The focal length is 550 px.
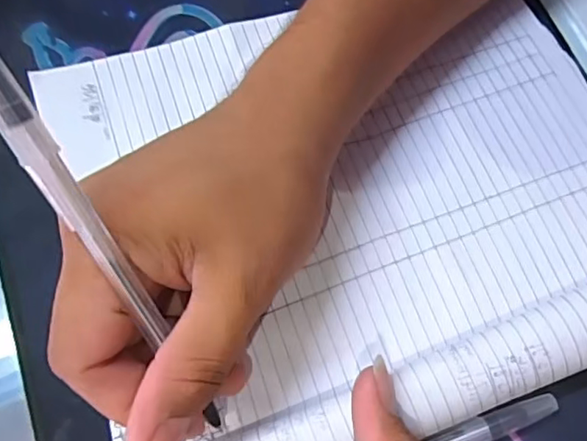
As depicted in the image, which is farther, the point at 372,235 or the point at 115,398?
the point at 372,235

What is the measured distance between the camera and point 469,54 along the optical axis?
27.2 cm

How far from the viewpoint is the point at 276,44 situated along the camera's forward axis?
0.223 m

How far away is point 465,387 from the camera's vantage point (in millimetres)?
199

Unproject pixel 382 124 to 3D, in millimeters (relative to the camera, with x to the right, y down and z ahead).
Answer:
(43, -46, 261)

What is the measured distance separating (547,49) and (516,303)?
0.136 metres

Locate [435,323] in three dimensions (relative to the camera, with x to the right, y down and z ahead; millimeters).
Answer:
(59, 43, 223)

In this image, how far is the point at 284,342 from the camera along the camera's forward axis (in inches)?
9.04

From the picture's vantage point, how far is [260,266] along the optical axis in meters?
0.183

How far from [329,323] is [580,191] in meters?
0.127

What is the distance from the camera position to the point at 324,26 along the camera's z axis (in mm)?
214

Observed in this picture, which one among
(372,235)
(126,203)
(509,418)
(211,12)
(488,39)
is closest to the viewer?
(126,203)

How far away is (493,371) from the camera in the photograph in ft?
0.654

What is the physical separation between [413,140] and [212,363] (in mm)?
140

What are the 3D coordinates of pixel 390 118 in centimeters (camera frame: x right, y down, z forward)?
(4.7, -4.9, 26.2)

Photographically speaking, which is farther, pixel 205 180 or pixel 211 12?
pixel 211 12

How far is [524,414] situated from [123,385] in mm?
151

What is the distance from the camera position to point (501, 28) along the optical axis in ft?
0.908

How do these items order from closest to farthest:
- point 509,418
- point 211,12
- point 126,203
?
point 126,203 → point 509,418 → point 211,12

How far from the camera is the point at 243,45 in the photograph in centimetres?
28.9

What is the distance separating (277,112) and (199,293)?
6.9 cm

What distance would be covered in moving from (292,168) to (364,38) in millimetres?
64

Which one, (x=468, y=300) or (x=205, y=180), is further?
(x=468, y=300)
